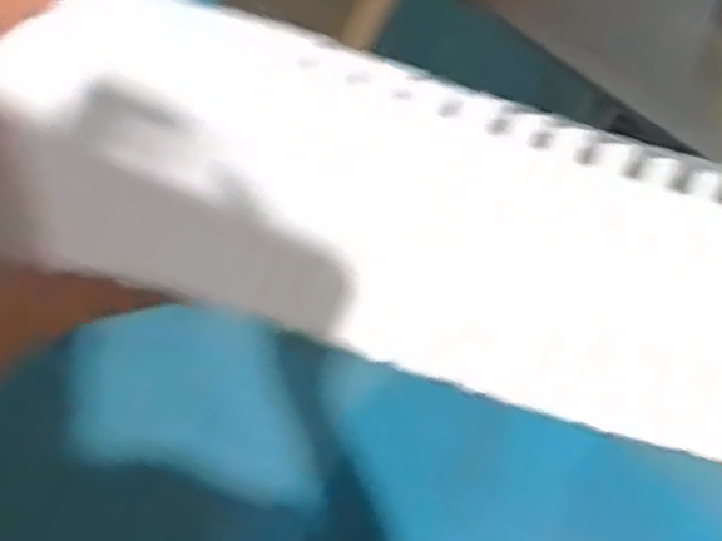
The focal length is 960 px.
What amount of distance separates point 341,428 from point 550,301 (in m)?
1.10

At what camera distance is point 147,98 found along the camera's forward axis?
0.26m

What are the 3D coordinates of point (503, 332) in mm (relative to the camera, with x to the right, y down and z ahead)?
(40, 17, 265)

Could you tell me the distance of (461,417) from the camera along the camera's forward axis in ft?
4.22

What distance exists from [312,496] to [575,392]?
3.727 ft

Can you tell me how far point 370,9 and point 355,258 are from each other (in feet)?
0.90

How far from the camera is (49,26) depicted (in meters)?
0.26

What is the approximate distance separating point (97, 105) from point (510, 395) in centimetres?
13.3

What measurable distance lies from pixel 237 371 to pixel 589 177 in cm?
113.7

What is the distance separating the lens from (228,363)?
1.36m

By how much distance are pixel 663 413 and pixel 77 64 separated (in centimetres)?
18.0

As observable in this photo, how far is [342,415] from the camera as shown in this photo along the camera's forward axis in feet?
4.39

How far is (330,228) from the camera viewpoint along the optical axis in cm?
26.5

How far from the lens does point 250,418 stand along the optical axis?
136.7 centimetres

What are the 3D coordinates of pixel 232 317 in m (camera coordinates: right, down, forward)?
(-0.169, 0.064, 1.337)

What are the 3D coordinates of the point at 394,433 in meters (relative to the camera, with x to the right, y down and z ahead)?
(0.050, 0.224, 1.318)

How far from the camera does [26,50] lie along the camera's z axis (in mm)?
257

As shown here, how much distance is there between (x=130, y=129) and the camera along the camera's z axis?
0.26 m
